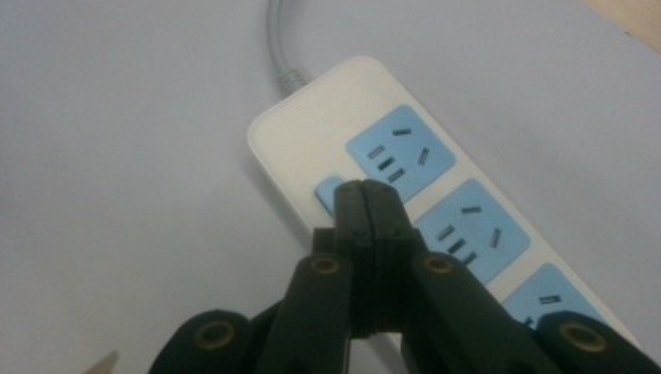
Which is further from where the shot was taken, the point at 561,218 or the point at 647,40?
the point at 647,40

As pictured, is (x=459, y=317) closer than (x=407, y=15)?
Yes

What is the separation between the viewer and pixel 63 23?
0.195 m

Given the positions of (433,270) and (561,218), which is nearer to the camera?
(433,270)

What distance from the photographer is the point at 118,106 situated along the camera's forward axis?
181 millimetres

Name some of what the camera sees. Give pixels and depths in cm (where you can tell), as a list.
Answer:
- small blue button [328,192]
- power strip [377,154]: 14.4 cm

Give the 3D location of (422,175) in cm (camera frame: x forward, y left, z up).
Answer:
(14.1, -3.7, 0.5)

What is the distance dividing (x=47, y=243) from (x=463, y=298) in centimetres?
18.5

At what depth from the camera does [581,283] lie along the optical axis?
0.130 m

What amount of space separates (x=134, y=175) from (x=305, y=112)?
0.092 metres

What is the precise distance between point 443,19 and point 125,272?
0.213 metres

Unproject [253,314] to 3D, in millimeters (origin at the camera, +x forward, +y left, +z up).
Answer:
(154, 34, -56)

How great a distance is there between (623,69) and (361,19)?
14.9cm

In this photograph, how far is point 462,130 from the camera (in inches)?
7.10

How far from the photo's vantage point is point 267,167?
14.3 cm

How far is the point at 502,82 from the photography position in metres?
0.189

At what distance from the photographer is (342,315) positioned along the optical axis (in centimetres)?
5.8

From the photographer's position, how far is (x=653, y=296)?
15.8cm
